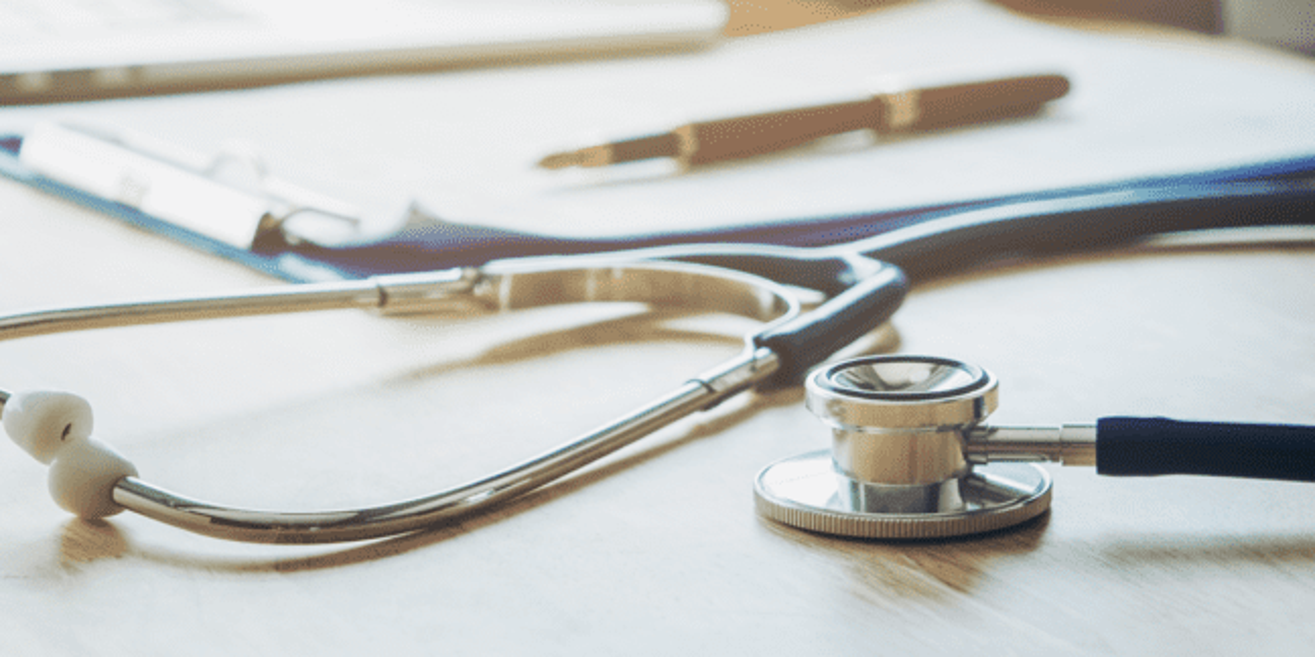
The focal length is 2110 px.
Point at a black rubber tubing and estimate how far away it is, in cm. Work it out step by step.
Location: (833, 325)
Opposite edges: (757, 386), (904, 276)
Size in pixels = √((904 − 757)² + (386 − 276)²) = 184 px
Physical size ≈ 3.2 cm
Distance = focal length × physical size ÷ size in pixels = 2110 × 3.2 ÷ 184 = 36.7 cm
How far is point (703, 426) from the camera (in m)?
0.336
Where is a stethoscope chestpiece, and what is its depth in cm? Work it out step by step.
Location: (900, 455)
Opposite edges: (764, 469), (1048, 475)
Size in pixels = √((1048 − 764)² + (475 − 469)²) = 284 px
Physical size ≈ 4.0 cm
Distance = focal length × physical size ÷ size in pixels = 2110 × 4.0 ÷ 284 = 29.7 cm
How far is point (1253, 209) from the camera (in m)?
0.454
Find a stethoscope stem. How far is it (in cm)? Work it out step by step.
Location: (1031, 445)
Opposite edges: (964, 445), (1094, 445)
Size in pixels = 1094 − 964 = 130 px
Physical size ≈ 1.8 cm
Distance = focal length × physical size ÷ size in pixels = 2110 × 1.8 ÷ 130 = 29.2 cm
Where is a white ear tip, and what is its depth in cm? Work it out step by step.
Location: (88, 479)
Opposite edges: (63, 507), (112, 449)
Size in pixels = √((112 − 63)² + (507 − 449)²) = 76 px
Physical size ≈ 1.1 cm
Distance = focal length × physical size ÷ size in pixels = 2110 × 1.1 ÷ 76 = 30.5 cm
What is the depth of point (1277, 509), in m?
0.289
